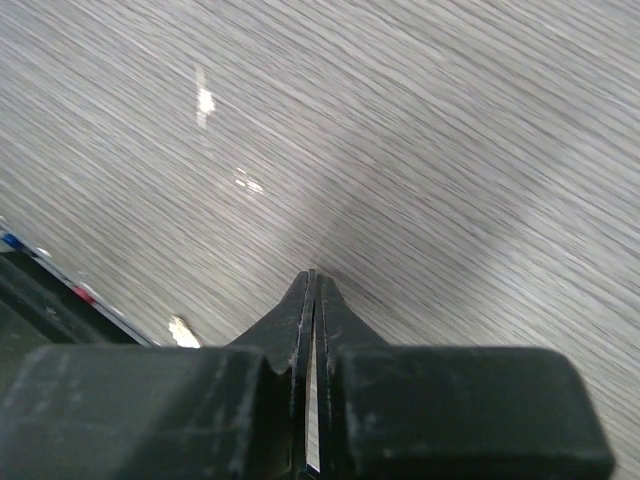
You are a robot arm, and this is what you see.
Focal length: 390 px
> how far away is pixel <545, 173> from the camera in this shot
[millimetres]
132 millimetres
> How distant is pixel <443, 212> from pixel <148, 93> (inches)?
5.0 inches
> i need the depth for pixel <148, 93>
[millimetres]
160 millimetres
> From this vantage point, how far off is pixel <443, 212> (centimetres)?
14.0 centimetres
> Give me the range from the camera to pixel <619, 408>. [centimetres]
13.5 centimetres
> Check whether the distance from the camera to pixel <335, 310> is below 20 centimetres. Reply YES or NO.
YES
